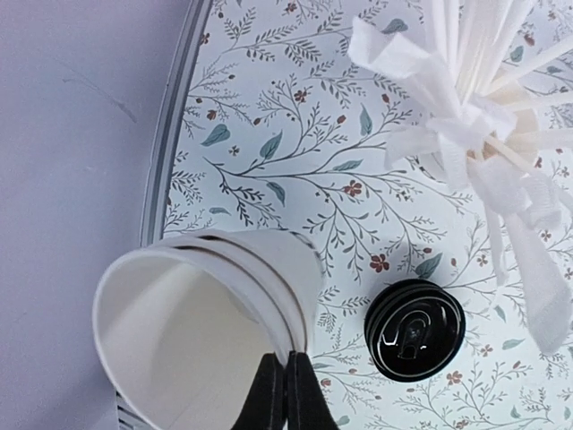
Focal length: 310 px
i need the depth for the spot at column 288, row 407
2.6 inches.

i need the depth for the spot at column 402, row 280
10.3 inches.

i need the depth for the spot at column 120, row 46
10.5 inches.

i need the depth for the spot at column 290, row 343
3.6 inches.

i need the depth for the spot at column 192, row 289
6.3 inches.

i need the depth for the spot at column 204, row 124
12.3 inches.

